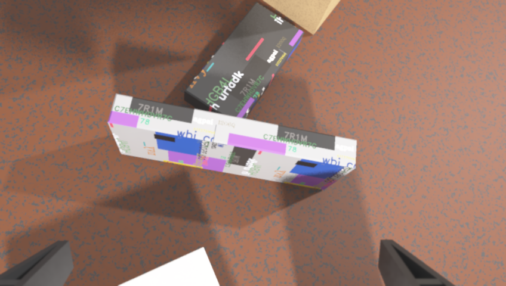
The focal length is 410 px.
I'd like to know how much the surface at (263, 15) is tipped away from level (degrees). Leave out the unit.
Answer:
0
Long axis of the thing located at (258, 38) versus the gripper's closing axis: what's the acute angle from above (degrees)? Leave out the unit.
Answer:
58
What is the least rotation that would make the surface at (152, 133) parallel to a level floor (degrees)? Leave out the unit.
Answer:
89
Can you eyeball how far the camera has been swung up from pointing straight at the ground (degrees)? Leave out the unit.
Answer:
22
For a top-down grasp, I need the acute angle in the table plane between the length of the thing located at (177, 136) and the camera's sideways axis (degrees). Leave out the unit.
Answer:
8
